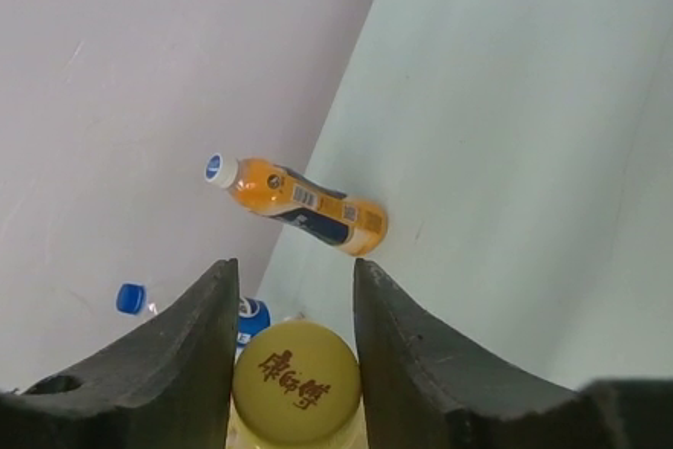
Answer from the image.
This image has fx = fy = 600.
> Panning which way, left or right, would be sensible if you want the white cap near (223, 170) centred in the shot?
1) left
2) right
1)
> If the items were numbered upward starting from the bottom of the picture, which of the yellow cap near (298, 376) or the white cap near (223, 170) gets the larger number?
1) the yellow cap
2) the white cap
2)
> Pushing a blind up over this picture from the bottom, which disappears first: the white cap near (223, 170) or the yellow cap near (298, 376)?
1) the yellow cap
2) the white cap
1)
